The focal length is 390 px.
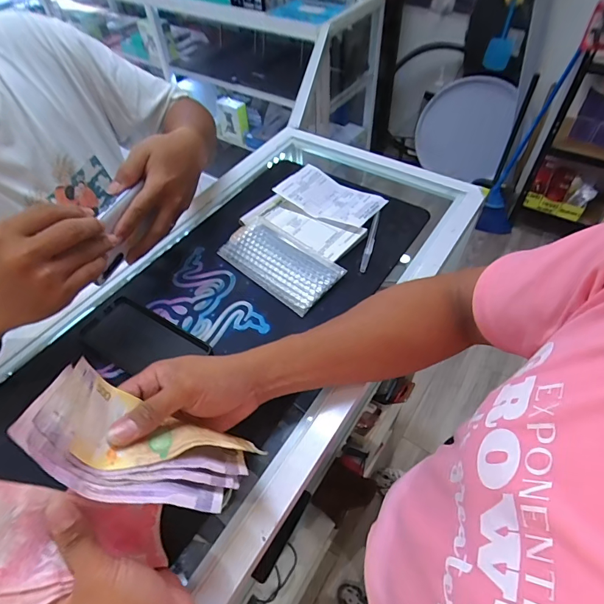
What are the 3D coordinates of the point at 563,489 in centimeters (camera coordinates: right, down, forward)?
(12.9, 9.3, 19.1)

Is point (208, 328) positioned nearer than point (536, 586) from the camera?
No

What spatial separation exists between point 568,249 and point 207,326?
0.378 meters

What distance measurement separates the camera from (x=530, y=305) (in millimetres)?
308

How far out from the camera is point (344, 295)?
1.634 feet

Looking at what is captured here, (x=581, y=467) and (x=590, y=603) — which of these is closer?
(x=590, y=603)

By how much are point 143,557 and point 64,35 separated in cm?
61.5

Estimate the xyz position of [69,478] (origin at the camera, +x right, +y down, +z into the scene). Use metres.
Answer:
(-0.156, 0.118, 0.260)

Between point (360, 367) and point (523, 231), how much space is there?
6.440ft

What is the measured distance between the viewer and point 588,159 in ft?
5.416

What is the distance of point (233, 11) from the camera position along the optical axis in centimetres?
113.4

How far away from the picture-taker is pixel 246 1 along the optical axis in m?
1.061

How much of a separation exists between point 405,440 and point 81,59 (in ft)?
4.498

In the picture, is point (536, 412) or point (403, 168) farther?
point (403, 168)

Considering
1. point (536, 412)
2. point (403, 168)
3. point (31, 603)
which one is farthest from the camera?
point (403, 168)

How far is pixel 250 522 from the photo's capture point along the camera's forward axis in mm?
350

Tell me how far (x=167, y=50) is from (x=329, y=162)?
3.455 feet

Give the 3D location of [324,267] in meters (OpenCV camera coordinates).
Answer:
(0.030, -0.046, 0.513)

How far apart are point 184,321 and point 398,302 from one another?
265 mm

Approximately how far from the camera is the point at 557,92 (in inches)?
67.72

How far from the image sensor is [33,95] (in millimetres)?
489

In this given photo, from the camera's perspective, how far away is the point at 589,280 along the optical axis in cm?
25.4

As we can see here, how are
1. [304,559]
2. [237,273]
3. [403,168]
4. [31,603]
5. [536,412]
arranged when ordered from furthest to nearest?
[304,559] → [403,168] → [237,273] → [31,603] → [536,412]
